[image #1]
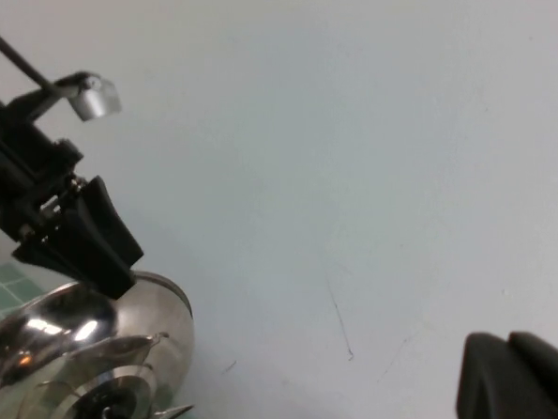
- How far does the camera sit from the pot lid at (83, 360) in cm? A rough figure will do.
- about 39 centimeters
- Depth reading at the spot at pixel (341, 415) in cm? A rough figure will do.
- about 60 centimeters
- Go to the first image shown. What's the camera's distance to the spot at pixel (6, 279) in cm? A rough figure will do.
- about 78 centimeters
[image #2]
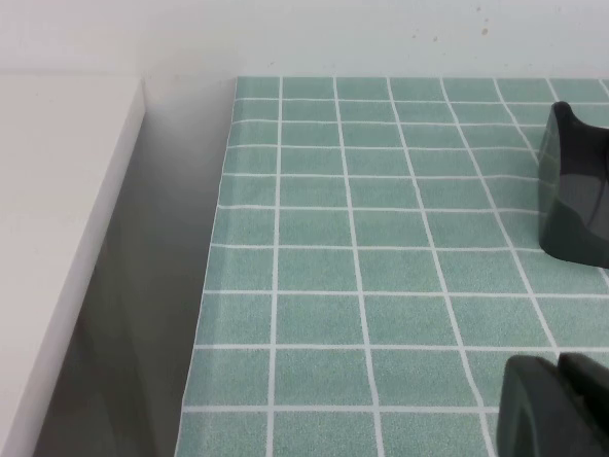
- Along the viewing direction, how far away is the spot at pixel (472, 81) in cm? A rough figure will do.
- about 62 centimeters
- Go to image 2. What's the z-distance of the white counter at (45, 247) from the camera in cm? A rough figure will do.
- about 41 centimeters
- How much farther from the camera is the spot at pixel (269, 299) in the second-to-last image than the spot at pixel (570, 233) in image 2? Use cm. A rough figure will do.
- 21 centimeters
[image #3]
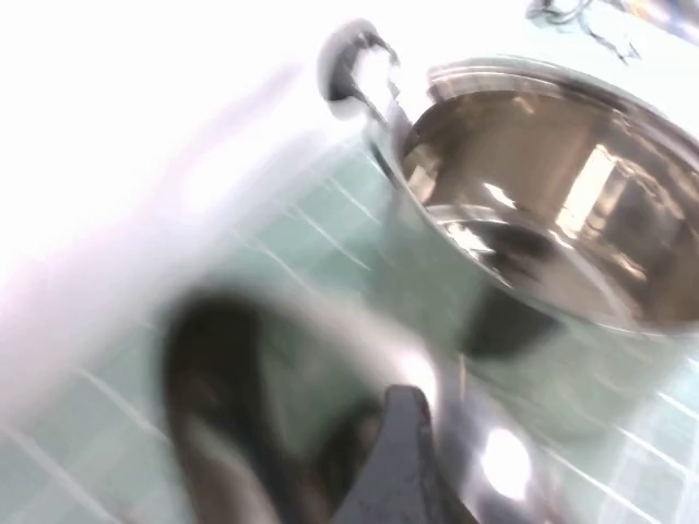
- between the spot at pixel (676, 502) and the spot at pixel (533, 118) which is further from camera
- the spot at pixel (533, 118)
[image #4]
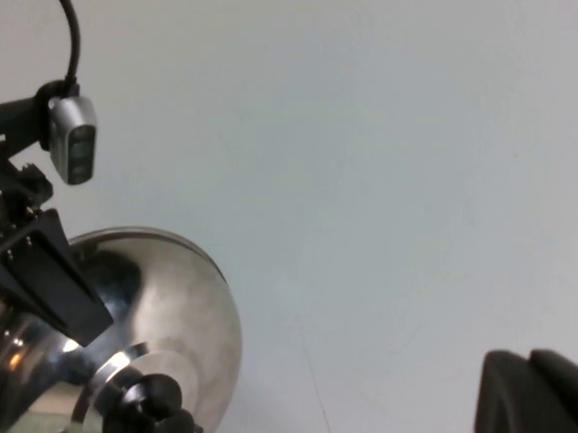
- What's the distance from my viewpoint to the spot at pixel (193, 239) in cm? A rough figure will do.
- about 64 centimeters
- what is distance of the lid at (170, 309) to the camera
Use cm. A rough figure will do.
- about 42 centimeters
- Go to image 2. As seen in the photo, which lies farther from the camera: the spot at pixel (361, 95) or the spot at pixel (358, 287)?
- the spot at pixel (361, 95)
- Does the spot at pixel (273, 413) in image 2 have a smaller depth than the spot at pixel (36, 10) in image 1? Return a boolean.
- true
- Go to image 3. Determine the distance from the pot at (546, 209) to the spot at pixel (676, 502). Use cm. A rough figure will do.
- about 23 centimeters
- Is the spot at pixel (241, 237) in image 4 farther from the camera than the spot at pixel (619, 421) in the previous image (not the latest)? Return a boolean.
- true
